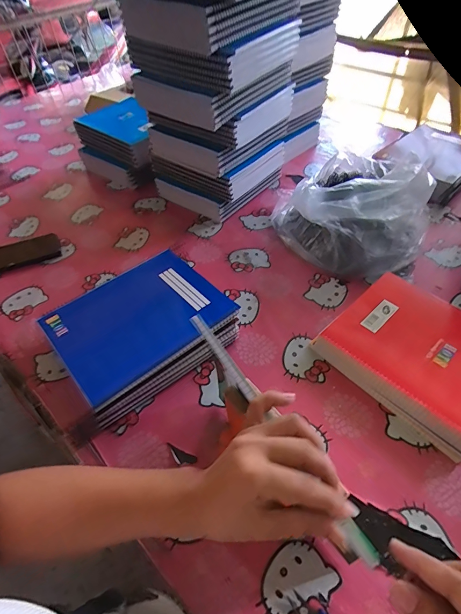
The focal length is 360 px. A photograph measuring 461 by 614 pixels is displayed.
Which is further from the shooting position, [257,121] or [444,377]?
[257,121]

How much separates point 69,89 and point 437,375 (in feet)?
5.768

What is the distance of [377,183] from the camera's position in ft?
2.034

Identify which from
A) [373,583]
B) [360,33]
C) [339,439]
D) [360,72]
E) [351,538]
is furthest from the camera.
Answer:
[360,72]

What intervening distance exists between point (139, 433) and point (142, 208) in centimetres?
57.0

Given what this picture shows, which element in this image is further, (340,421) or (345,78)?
(345,78)

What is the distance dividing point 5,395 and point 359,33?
7.162 ft

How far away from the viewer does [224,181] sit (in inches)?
29.78

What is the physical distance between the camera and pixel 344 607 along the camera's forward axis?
36.6 centimetres

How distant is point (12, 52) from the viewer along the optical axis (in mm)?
1964

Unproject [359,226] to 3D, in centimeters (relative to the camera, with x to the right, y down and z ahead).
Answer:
(23.3, -14.5, 64.1)

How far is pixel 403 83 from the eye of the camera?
5.679ft

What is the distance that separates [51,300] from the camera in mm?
692

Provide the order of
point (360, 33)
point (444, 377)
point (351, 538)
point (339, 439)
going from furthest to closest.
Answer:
point (360, 33), point (444, 377), point (339, 439), point (351, 538)

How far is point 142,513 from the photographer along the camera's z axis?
10.89 inches

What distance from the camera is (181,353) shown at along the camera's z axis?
0.519m

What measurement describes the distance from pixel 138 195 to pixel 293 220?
0.430 meters

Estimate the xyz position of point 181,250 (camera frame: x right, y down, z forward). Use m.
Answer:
(-0.094, -0.110, 0.690)

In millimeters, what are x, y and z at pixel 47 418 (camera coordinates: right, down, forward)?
(-269, 164, 522)

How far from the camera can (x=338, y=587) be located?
37.8 cm

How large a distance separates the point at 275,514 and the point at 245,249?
570mm

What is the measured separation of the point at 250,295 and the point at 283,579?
426 mm

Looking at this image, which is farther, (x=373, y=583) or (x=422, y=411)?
(x=422, y=411)
